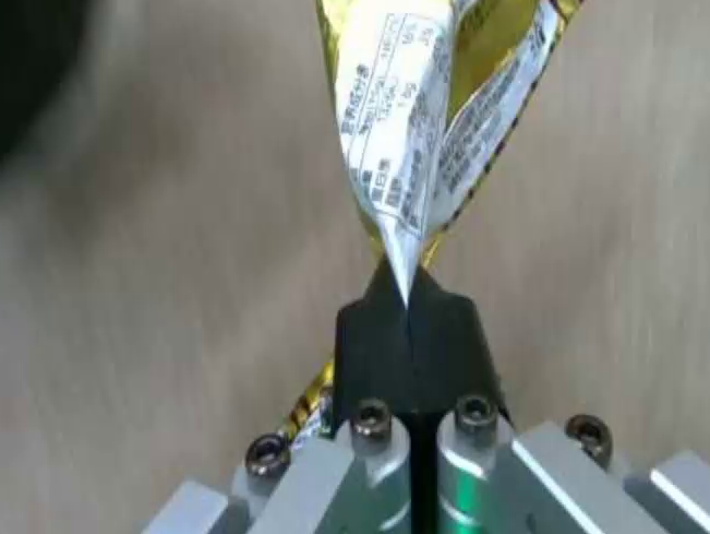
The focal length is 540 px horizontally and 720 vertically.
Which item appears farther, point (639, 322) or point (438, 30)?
point (639, 322)

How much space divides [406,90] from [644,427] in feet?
0.773

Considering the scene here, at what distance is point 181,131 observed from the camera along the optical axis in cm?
37.6

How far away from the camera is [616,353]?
0.294 m

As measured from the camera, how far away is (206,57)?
39.1 centimetres

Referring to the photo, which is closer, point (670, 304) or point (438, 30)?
point (438, 30)

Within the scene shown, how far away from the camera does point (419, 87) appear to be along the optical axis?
11.6 centimetres

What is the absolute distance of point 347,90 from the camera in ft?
0.399

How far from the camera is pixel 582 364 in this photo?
0.294 metres

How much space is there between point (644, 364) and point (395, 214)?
0.766 feet

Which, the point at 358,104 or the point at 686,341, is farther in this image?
the point at 686,341

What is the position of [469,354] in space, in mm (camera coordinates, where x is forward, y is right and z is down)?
(110, 23, 13)

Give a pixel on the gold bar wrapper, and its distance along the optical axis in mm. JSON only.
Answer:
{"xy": [430, 46], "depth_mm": 116}

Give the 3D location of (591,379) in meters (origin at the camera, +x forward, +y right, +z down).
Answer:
(0.291, 0.128, 0.045)

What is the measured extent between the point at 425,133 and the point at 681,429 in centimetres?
24.0

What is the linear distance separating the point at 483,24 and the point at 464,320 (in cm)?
5.5

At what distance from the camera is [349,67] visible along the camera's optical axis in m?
0.122

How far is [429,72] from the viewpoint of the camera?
116 mm
